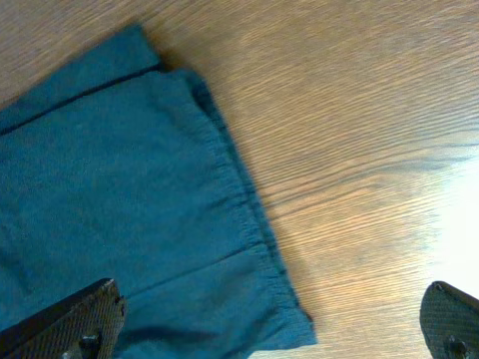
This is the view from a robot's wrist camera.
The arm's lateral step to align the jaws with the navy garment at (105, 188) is one hundred fifty-six millimetres left.
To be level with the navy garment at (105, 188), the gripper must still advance one hundred ninety-six millimetres.
